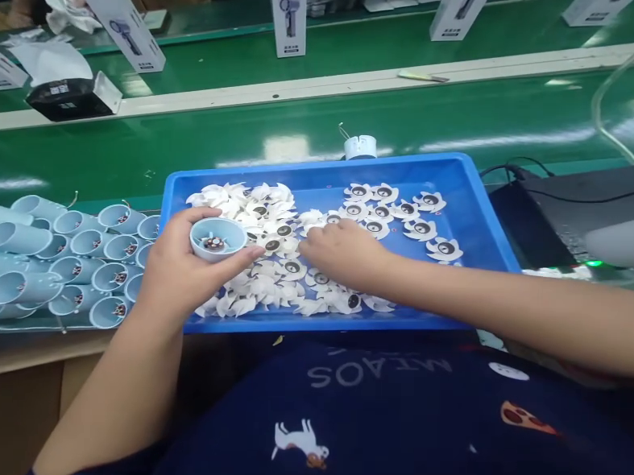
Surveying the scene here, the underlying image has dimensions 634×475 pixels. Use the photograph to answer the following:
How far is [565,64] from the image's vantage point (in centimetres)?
59.5

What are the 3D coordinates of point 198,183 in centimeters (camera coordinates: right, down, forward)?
(-19.4, -11.8, 38.4)

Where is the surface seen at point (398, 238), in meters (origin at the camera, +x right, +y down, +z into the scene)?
(0.123, -0.001, 0.418)

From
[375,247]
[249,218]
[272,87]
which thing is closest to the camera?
[375,247]

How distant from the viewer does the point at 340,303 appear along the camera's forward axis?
343 millimetres

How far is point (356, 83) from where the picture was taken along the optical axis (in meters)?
0.555

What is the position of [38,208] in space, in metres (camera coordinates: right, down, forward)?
(-0.473, -0.064, 0.362)

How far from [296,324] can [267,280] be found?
82mm

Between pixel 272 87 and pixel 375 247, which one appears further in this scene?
pixel 272 87

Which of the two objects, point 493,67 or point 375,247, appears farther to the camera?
point 493,67

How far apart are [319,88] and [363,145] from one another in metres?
0.270

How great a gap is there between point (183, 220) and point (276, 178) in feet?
0.745

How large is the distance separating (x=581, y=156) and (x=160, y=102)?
2.954 feet

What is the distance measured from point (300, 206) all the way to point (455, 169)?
239mm

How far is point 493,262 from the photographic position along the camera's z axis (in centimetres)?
35.9

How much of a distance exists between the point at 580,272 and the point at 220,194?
0.572 m

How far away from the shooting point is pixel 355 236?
0.286 m

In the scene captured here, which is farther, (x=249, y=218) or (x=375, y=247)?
(x=249, y=218)

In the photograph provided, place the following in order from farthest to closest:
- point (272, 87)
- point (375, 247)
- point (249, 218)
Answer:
point (272, 87) > point (249, 218) > point (375, 247)

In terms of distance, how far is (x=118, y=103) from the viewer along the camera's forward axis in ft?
1.720

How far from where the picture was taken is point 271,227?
0.382 meters

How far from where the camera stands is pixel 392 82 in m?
0.559

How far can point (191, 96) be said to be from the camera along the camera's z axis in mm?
563
